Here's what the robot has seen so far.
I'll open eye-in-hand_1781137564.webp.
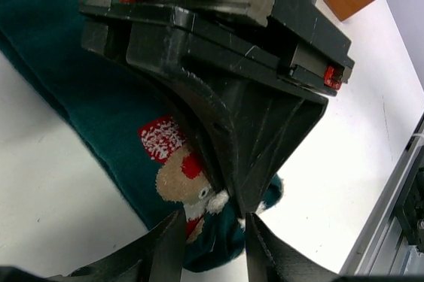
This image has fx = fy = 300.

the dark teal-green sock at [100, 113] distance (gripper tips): 7.7 cm
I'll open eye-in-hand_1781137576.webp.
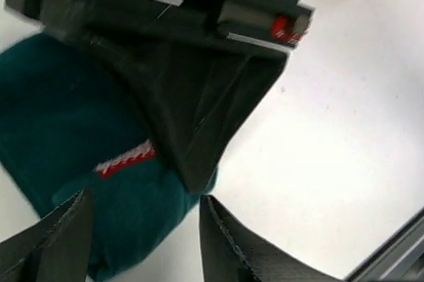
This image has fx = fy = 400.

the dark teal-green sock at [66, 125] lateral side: Left
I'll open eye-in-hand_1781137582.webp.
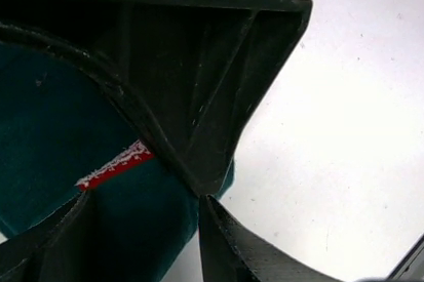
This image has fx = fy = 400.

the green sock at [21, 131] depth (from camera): 16.3 cm
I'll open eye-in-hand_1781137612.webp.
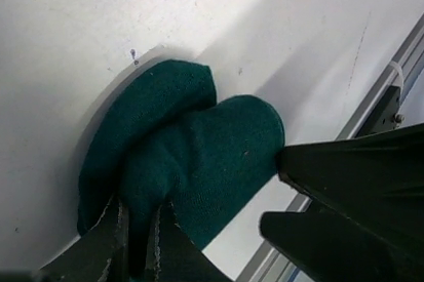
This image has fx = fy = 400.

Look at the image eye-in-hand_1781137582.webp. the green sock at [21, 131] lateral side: Left
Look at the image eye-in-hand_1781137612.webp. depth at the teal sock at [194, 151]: 14.4 cm
